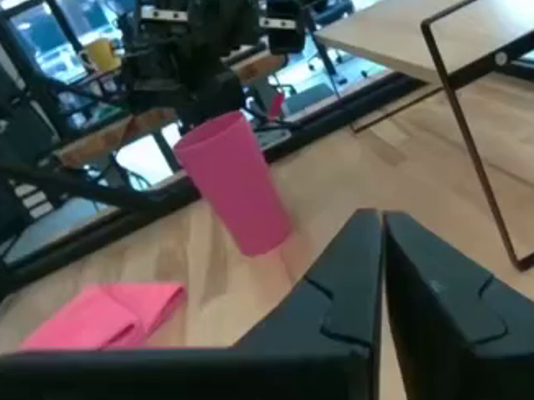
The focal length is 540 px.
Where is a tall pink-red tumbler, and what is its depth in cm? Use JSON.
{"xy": [218, 150], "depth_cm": 48.9}
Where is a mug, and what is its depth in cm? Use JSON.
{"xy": [99, 54], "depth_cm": 199.9}
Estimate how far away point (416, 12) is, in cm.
52.0
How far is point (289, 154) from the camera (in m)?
0.77
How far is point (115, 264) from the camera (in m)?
0.66
